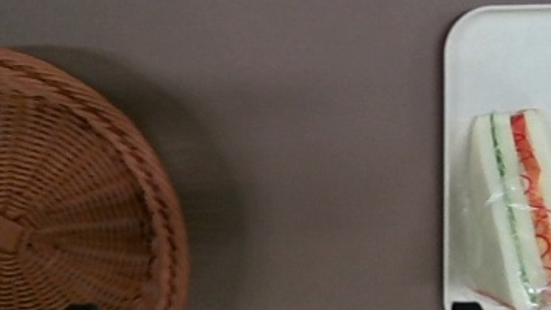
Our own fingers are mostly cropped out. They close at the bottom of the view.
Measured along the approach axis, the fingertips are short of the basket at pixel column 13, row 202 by 27.8 cm.
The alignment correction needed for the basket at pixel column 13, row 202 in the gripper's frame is 24.0 cm left and 6.3 cm down.
